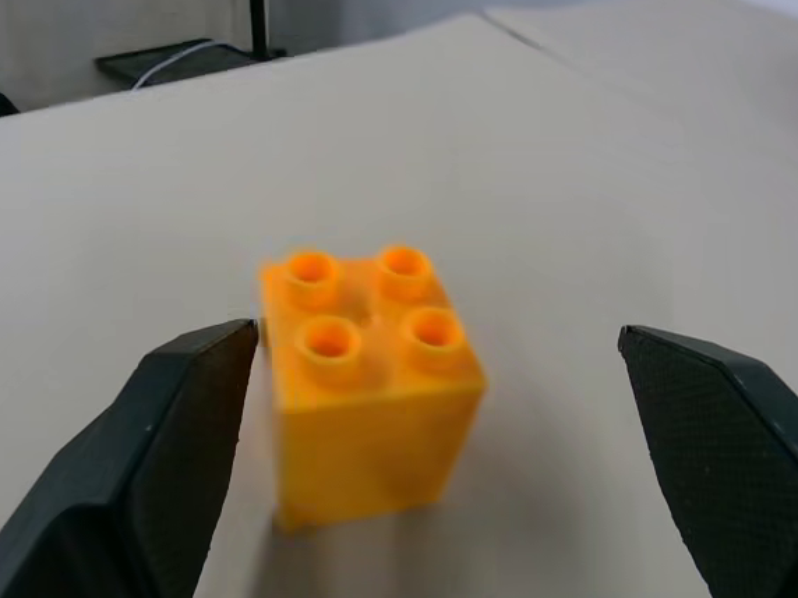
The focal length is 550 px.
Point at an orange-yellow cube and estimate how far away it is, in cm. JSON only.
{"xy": [380, 385], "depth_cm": 8.4}
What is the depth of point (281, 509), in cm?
10.2
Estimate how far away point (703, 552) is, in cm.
7.5
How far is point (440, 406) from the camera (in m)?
0.090
